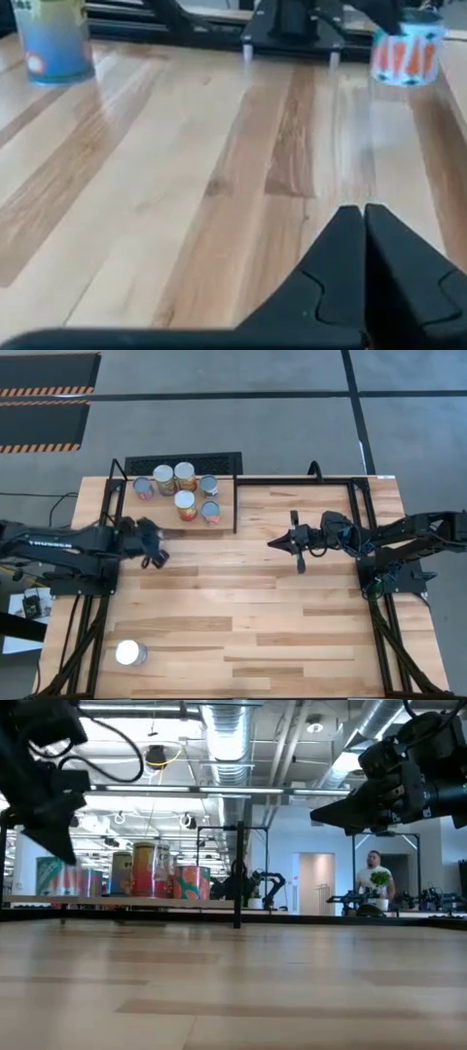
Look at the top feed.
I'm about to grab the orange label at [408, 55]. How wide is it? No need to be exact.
60 mm
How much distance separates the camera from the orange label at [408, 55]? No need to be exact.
484 mm
